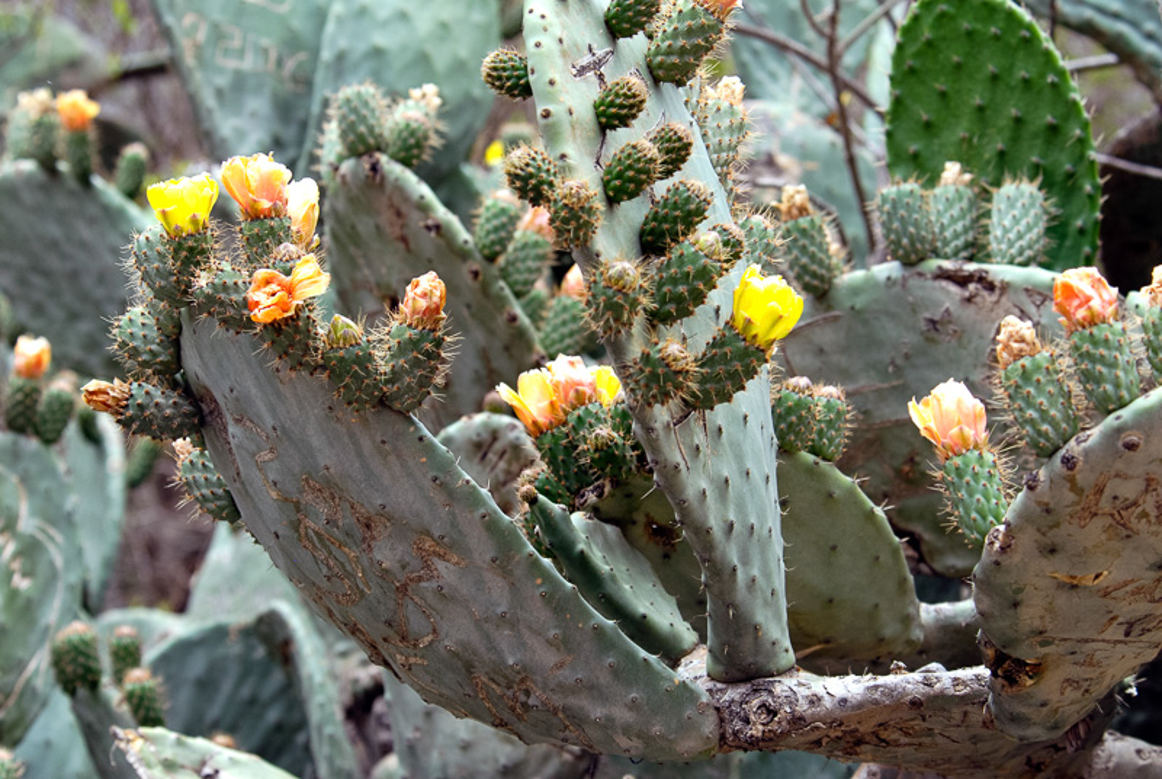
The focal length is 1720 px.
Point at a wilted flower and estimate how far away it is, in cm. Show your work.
Location: (950, 419)
Endpoints: (912, 398), (984, 446)
Span in pixels = sqrt((984 - 912)^2 + (446 - 398)^2) = 87 px
True span ≈ 5.6 cm
Distance = focal length * true span / span in pixels = 1720 * 5.6 / 87 = 110.7 cm
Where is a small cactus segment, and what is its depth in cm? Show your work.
Location: (615, 580)
Endpoints: (536, 500), (686, 653)
Span in pixels = sqrt((686 - 536)^2 + (653 - 500)^2) = 214 px
True span ≈ 14.6 cm
Distance = focal length * true span / span in pixels = 1720 * 14.6 / 214 = 117.3 cm
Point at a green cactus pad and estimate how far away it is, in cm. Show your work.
Location: (430, 555)
Endpoints: (186, 368), (692, 756)
Span in pixels = sqrt((692 - 186)^2 + (756 - 368)^2) = 638 px
True span ≈ 39.3 cm
Distance = focal length * true span / span in pixels = 1720 * 39.3 / 638 = 105.9 cm
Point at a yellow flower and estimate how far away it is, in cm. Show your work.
Location: (764, 308)
Endpoints: (756, 265), (769, 349)
Span in pixels = sqrt((769 - 756)^2 + (349 - 265)^2) = 85 px
True span ≈ 5.1 cm
Distance = focal length * true span / span in pixels = 1720 * 5.1 / 85 = 103.2 cm
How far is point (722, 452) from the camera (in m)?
1.07
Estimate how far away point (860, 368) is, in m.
1.49
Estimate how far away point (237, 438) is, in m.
1.05
